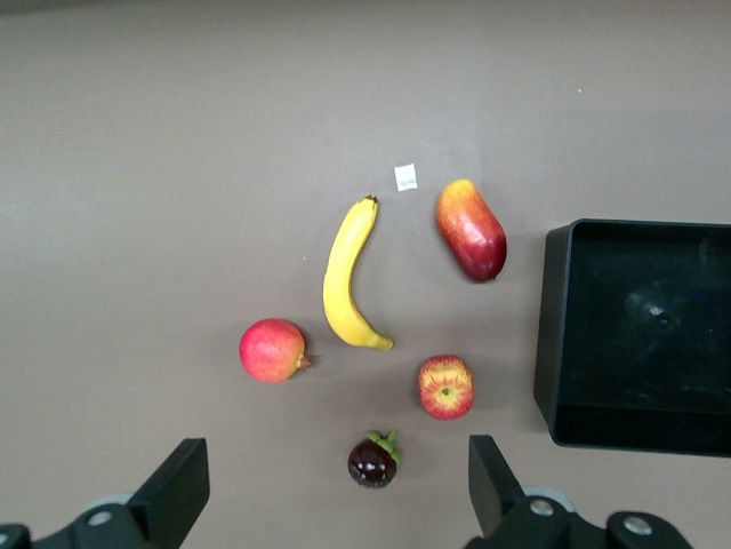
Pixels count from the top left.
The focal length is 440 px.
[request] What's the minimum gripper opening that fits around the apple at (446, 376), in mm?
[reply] About 61 millimetres across.
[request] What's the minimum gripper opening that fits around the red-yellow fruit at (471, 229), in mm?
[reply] About 62 millimetres across.
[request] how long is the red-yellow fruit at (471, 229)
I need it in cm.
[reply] Maybe 11.4 centimetres.
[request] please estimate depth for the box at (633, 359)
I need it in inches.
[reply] Around 21.6 inches.
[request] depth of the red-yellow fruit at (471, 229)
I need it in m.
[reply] 0.494 metres or so.
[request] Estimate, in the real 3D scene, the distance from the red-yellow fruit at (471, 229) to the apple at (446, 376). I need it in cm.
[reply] I get 16.9 centimetres.
